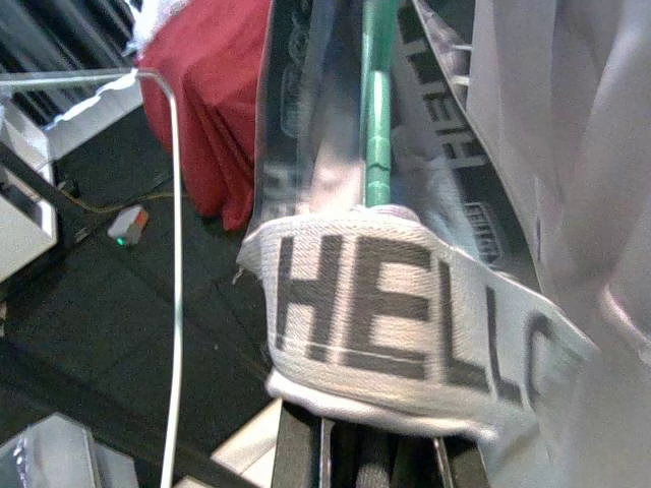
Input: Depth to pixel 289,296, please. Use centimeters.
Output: About 6.9 cm.
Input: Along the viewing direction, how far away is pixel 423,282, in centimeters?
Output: 6.5 cm from the camera.
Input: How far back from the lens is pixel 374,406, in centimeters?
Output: Close to 6.2 cm.
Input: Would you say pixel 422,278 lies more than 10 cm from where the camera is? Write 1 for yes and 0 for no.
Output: 0
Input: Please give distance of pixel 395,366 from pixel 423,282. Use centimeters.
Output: approx 1.4 cm
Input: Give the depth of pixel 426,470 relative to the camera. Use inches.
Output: 2.7 in from the camera.
